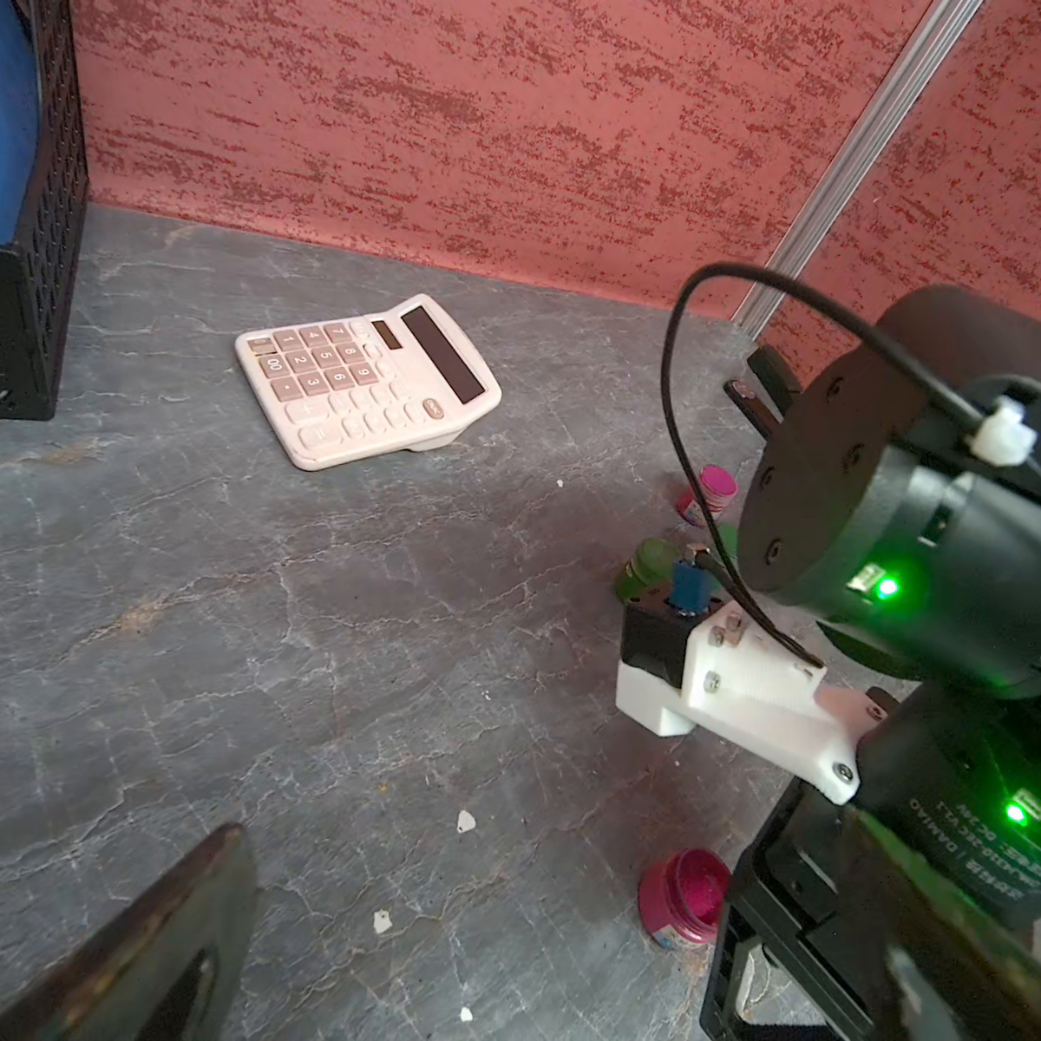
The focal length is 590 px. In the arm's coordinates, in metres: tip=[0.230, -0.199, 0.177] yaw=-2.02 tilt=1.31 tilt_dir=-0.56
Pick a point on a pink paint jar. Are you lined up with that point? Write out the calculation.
Pink paint jar: at (685, 883)
Spot straight below the gripper: (351, 1026)
Offset right in the image ≈ 0.127 m
Offset up in the image ≈ 0.048 m
Image right, in the arm's axes = (cos(yaw), sin(yaw)) = (cos(-2.02), sin(-2.02)) = (-0.434, -0.901)
Image up, in the arm's axes = (-sin(yaw), cos(yaw)) = (0.901, -0.434)
Move = offset right · image right + offset up · image up = 0.127 · (-0.434, -0.901) + 0.048 · (0.901, -0.434) = (-0.012, -0.135) m
Target = tip + move = (0.230, -0.199) + (-0.012, -0.135) = (0.218, -0.334) m
Length of the move = √((-0.012)² + (-0.135)²) = 0.136 m
Lined up (within 0.02 m)? 0.136 ≥ 0.02, so no
